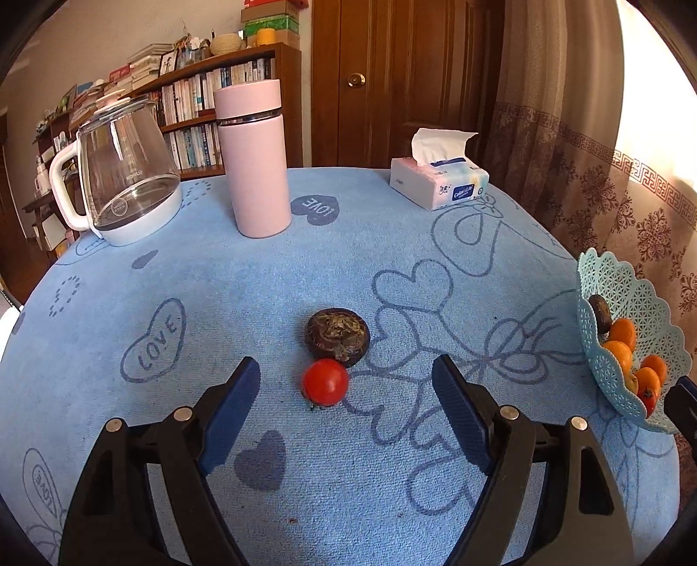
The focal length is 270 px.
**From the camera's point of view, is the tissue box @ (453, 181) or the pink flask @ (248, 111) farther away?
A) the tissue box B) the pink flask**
A

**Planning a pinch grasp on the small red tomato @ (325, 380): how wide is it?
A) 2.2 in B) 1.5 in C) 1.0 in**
C

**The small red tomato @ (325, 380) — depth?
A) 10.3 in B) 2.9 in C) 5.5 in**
C

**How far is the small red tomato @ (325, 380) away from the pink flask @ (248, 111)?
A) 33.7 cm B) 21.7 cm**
B

